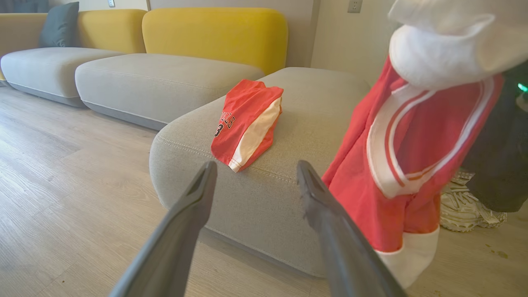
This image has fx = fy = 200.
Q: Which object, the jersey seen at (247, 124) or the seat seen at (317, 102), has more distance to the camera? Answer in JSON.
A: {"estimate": "seat"}
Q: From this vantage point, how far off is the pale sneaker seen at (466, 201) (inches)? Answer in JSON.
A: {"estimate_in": 26.6}
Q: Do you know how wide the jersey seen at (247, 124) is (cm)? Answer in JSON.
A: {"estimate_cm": 11.9}
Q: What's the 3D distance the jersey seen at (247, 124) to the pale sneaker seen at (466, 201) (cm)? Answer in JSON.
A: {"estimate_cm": 83.3}
